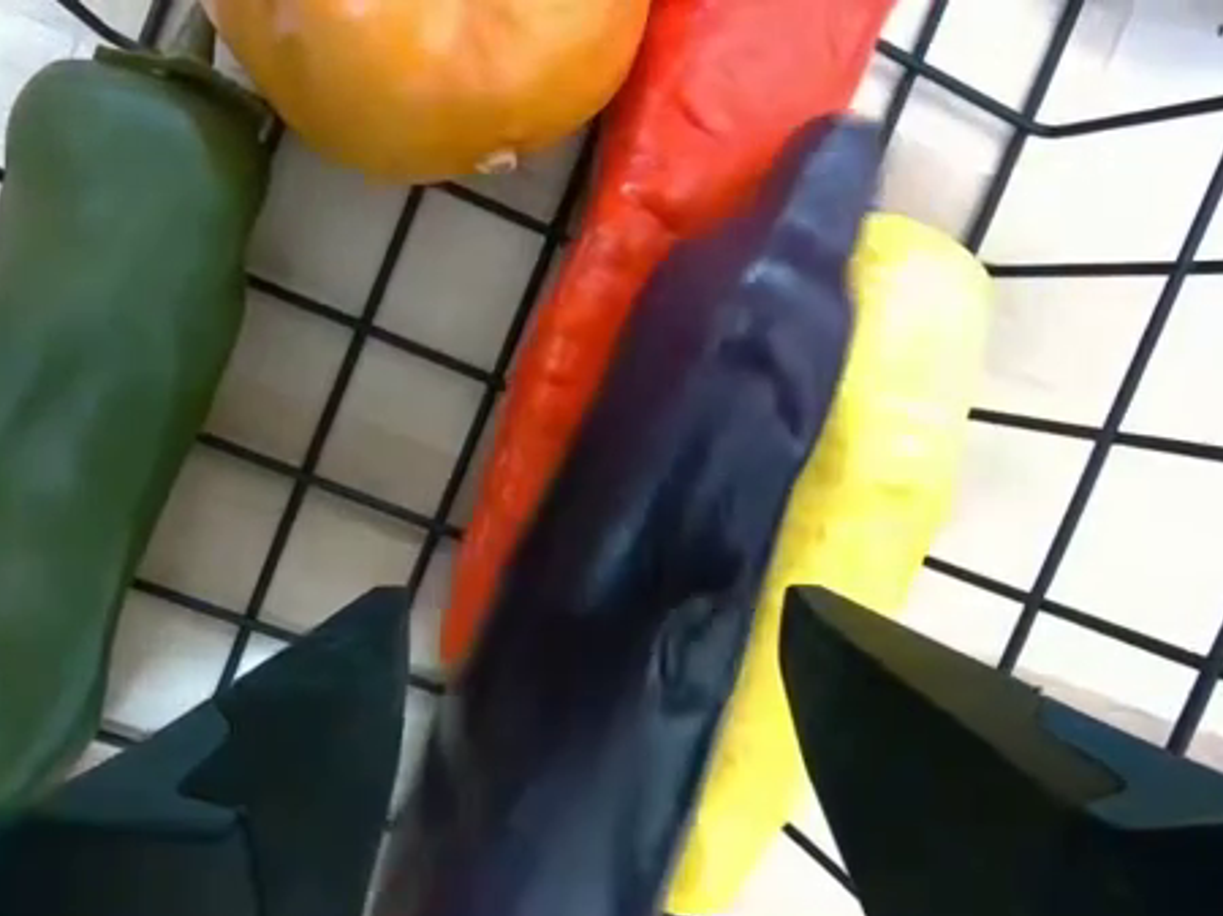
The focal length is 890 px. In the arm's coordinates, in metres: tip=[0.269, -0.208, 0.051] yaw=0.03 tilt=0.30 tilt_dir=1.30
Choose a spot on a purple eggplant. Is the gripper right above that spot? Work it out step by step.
Purple eggplant: pixel (675, 544)
Where the gripper would land: (613, 626)
Offset right in the image ≈ 0.008 m
Offset up in the image ≈ 0.010 m
Image right, in the arm's axes = (cos(yaw), sin(yaw)) = (cos(0.03), sin(0.03)) = (1.000, 0.030)
Image up, in the arm's axes = (-sin(yaw), cos(yaw)) = (-0.030, 1.000)
Move = offset right * image right + offset up * image up = 0.008 * (1.000, 0.030) + 0.010 * (-0.030, 1.000) = (0.008, 0.010) m
New position = tip + move = (0.269, -0.208) + (0.008, 0.010) = (0.277, -0.198) m
Length of the move = sqrt(0.008^2 + 0.010^2) = 0.013 m
Lined up (within 0.02 m)? 0.013 < 0.02, so yes
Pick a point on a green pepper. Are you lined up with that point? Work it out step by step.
Green pepper: pixel (77, 409)
Where the gripper would land: (613, 626)
Offset right in the image ≈ -0.072 m
Offset up in the image ≈ 0.027 m
Image right, in the arm's axes = (cos(yaw), sin(yaw)) = (cos(0.03), sin(0.03)) = (1.000, 0.030)
Image up, in the arm's axes = (-sin(yaw), cos(yaw)) = (-0.030, 1.000)
Move = offset right * image right + offset up * image up = -0.072 * (1.000, 0.030) + 0.027 * (-0.030, 1.000) = (-0.073, 0.025) m
New position = tip + move = (0.269, -0.208) + (-0.073, 0.025) = (0.196, -0.183) m
Length of the move = sqrt((-0.073)^2 + 0.025^2) = 0.077 m
Lined up (within 0.02 m)? 0.077 >= 0.02, so no
